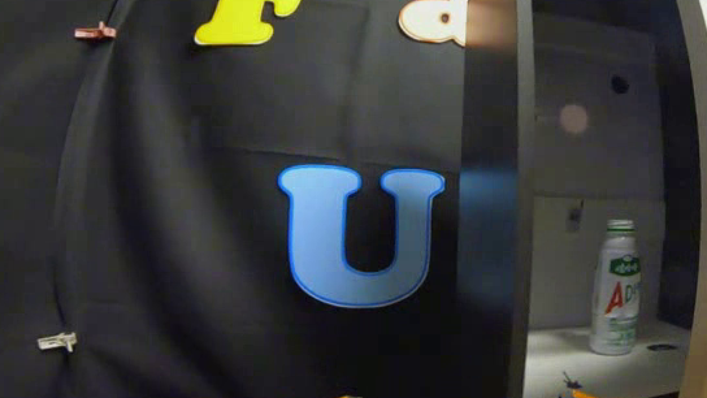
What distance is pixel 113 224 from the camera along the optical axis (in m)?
0.745

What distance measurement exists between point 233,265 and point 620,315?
2.182 feet

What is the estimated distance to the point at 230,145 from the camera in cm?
78.4

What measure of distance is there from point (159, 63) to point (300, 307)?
63.5 centimetres

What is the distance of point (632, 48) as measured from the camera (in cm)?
61.4

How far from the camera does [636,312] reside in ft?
1.429

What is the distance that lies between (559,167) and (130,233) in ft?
2.656

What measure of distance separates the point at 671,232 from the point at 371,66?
690 millimetres

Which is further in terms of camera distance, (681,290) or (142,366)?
(142,366)

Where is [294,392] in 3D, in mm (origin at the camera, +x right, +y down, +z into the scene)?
(-143, 439, 766)

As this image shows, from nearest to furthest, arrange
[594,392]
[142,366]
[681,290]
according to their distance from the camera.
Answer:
[594,392], [681,290], [142,366]

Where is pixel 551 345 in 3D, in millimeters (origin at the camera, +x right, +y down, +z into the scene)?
(276, 245, 517)

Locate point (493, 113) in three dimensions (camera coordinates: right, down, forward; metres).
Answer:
(0.140, -0.101, 0.400)

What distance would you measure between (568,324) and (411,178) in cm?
43.1

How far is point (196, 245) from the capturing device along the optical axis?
0.766 meters

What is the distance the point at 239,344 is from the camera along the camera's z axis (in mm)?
764

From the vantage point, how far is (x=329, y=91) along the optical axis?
2.654ft

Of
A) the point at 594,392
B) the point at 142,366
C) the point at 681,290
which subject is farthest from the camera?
the point at 142,366

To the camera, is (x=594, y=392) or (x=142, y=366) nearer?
(x=594, y=392)

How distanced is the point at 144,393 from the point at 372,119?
32.33 inches

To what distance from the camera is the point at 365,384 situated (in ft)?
2.545

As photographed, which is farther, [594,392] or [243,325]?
[243,325]

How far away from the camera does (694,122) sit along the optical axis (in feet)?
1.680
